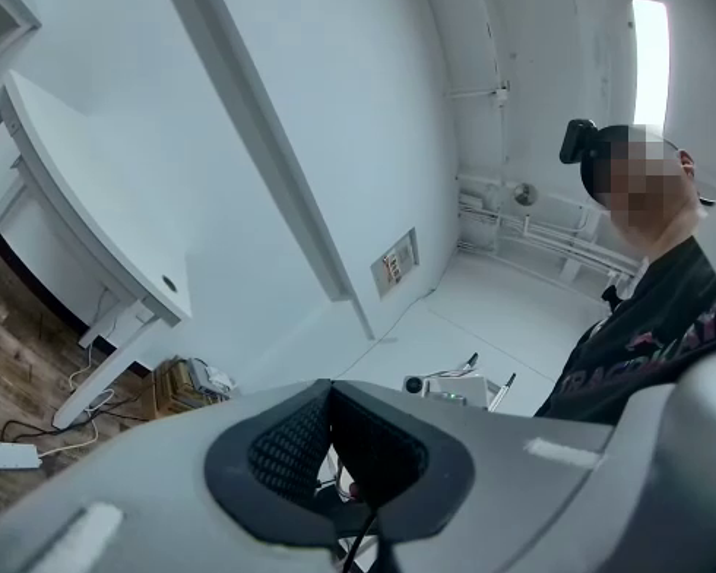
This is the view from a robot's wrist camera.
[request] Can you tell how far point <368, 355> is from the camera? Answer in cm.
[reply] 206.1 cm
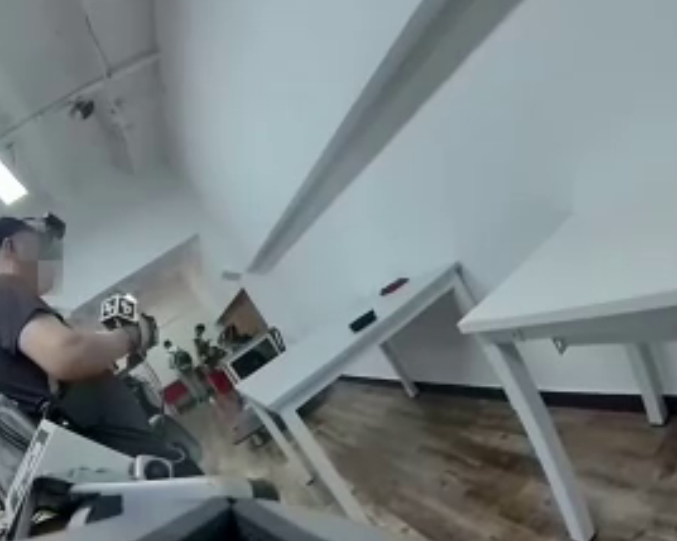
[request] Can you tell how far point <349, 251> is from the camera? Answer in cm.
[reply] 232.8 cm
